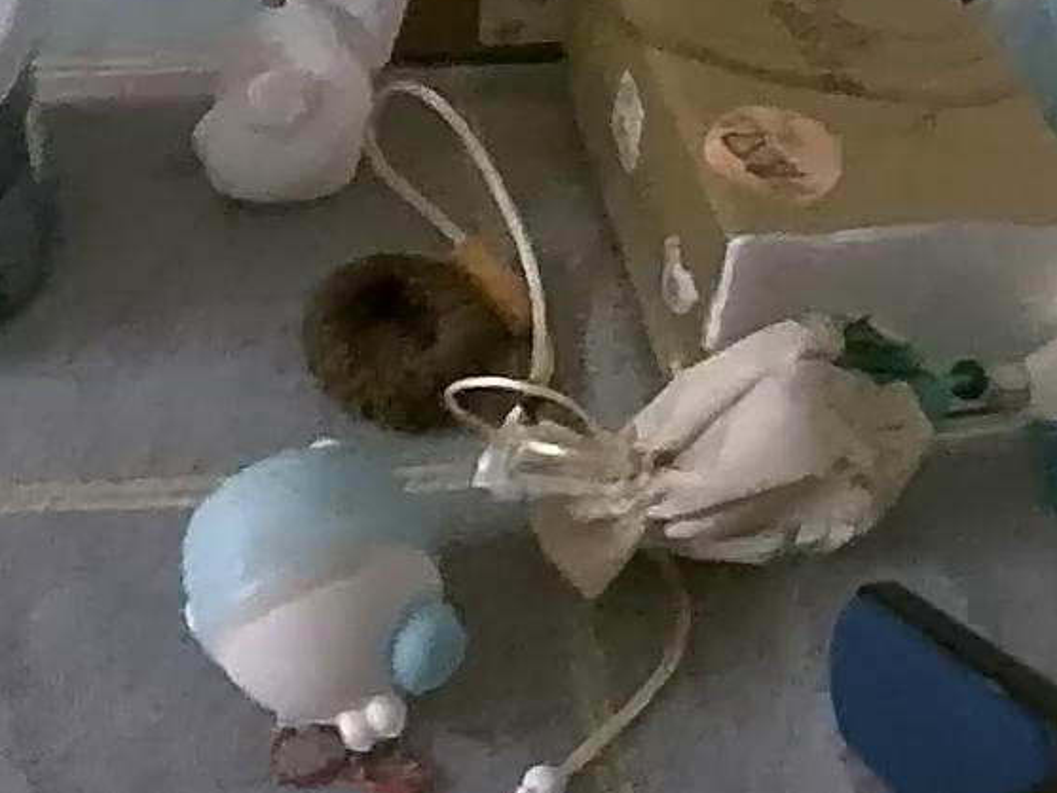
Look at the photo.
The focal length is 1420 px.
> Would the horizontal pixel coordinate of the centre be smaller than that of the blue-and-white plush toy?
no
> The blue-and-white plush toy never gets reached by a sideways scan starting at the image centre if the scan goes which way, left or right?
right
> If you pan a magnifier downward starting at the photo's top edge, which of the brown hair scrunchie or the blue-and-white plush toy does it pass over first?
the brown hair scrunchie
